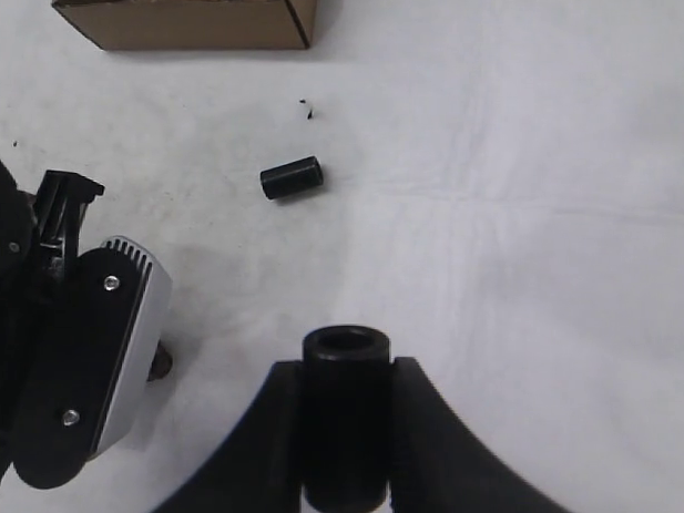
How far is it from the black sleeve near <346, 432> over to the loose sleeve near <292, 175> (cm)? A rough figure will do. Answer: Just about 22 centimetres.
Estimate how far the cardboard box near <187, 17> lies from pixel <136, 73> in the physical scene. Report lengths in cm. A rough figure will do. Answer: That's roughly 6 centimetres.
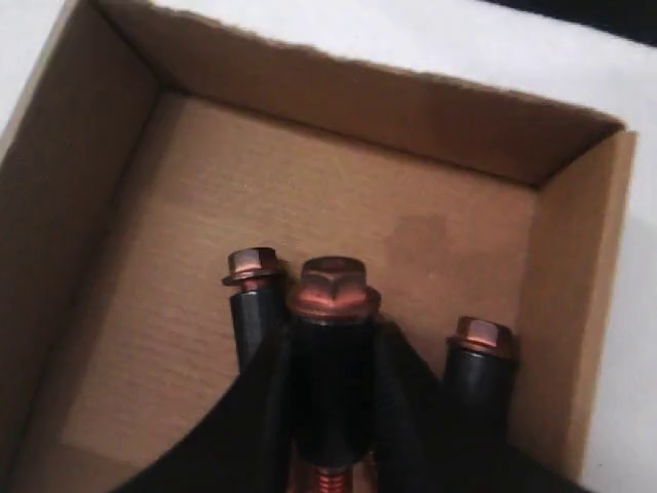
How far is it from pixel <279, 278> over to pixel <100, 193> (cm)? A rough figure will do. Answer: Just about 7 centimetres.
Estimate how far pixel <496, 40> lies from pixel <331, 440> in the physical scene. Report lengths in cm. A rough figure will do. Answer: That's roughly 15 centimetres.
